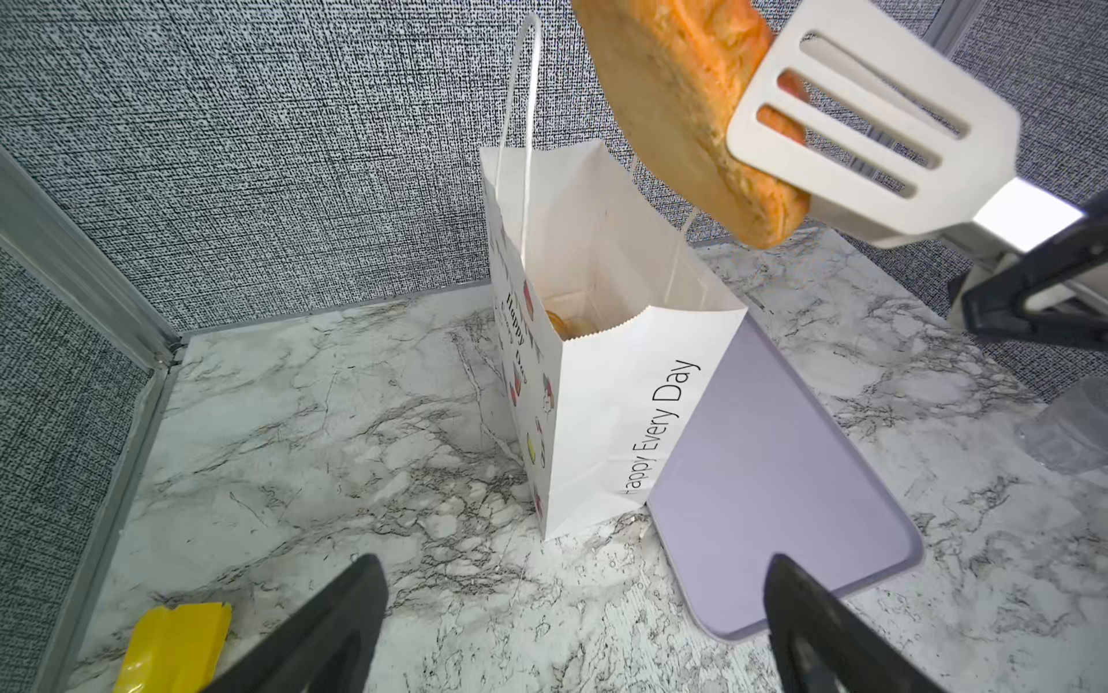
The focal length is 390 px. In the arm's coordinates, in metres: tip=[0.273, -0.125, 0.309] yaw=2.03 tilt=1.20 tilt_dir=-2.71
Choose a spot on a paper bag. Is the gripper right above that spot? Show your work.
Paper bag: at (590, 258)
Spot straight below the gripper: (543, 684)
Offset right in the picture ≈ 0.036 m
Offset up in the picture ≈ 0.320 m
Picture right, in the arm's axes = (cos(yaw), sin(yaw)) = (cos(2.03), sin(2.03)) = (-0.443, 0.896)
Picture up, in the arm's axes = (-sin(yaw), cos(yaw)) = (-0.896, -0.443)
Move = offset right × picture right + offset up × picture up = 0.036 × (-0.443, 0.896) + 0.320 × (-0.896, -0.443) = (-0.303, -0.110) m
Target = tip + move = (0.273, -0.125) + (-0.303, -0.110) = (-0.030, -0.235) m
Distance to move = √((-0.303)² + (-0.110)²) = 0.322 m
Lined up (within 0.02 m)? 0.322 ≥ 0.02, so no
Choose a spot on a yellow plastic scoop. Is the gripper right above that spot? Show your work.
Yellow plastic scoop: at (175, 648)
Spot straight below the gripper: (543, 684)
Offset right in the picture ≈ -0.293 m
Offset up in the picture ≈ 0.022 m
Picture right, in the arm's axes = (cos(yaw), sin(yaw)) = (cos(2.03), sin(2.03)) = (-0.443, 0.896)
Picture up, in the arm's axes = (-sin(yaw), cos(yaw)) = (-0.896, -0.443)
Move = offset right × picture right + offset up × picture up = -0.293 × (-0.443, 0.896) + 0.022 × (-0.896, -0.443) = (0.110, -0.272) m
Target = tip + move = (0.273, -0.125) + (0.110, -0.272) = (0.383, -0.397) m
Distance to move = √(0.110² + (-0.272)²) = 0.293 m
Lined up (within 0.02 m)? 0.293 ≥ 0.02, so no
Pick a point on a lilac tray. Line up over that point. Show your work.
Lilac tray: at (767, 484)
Spot straight below the gripper: (543, 684)
Offset right in the picture ≈ 0.245 m
Offset up in the picture ≈ 0.162 m
Picture right, in the arm's axes = (cos(yaw), sin(yaw)) = (cos(2.03), sin(2.03)) = (-0.443, 0.896)
Picture up, in the arm's axes = (-sin(yaw), cos(yaw)) = (-0.896, -0.443)
Move = offset right × picture right + offset up × picture up = 0.245 × (-0.443, 0.896) + 0.162 × (-0.896, -0.443) = (-0.254, 0.148) m
Target = tip + move = (0.273, -0.125) + (-0.254, 0.148) = (0.019, 0.023) m
Distance to move = √((-0.254)² + 0.148²) = 0.294 m
Lined up before moving (within 0.02 m)? 0.294 ≥ 0.02, so no
